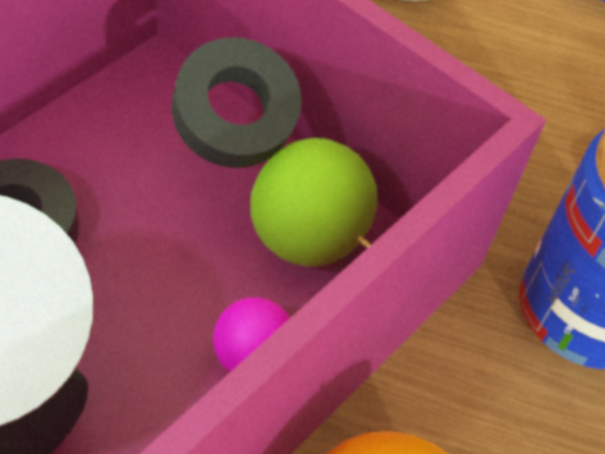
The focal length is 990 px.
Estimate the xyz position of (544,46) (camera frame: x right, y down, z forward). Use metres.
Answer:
(0.159, -0.118, 0.651)

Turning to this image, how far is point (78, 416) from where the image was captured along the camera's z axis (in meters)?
0.448

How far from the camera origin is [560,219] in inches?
18.50

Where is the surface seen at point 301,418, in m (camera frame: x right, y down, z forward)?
(-0.001, 0.086, 0.441)

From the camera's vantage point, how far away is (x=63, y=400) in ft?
1.397

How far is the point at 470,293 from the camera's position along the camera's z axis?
1.752 feet

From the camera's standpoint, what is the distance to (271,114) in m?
0.497

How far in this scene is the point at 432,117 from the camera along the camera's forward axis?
0.484 metres

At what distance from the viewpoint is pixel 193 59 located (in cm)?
49.6

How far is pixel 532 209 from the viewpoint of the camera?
57.2cm

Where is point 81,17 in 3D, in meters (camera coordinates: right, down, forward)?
(-0.124, -0.118, 0.554)

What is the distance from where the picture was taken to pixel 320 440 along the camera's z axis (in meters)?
0.477
